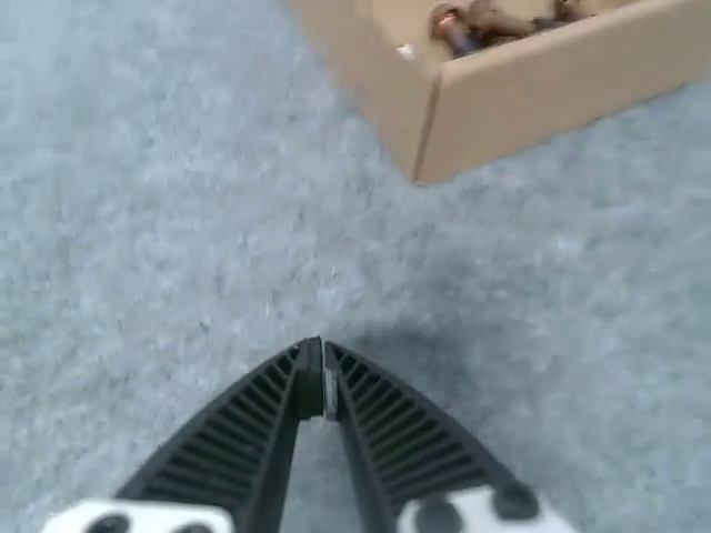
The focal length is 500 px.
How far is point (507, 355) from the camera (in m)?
0.198
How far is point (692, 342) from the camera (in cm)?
20.6
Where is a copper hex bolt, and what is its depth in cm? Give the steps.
Position in the image: (448, 19)
Opposite edges: (436, 38), (466, 23)
Size in pixels = √((466 − 436)² + (38 − 23)²) = 34 px
Real size ≈ 1.8 cm
Distance from the camera = focal length × real size ÷ size in pixels = 500 × 1.8 ÷ 34 = 26.5 cm
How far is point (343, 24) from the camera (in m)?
0.236
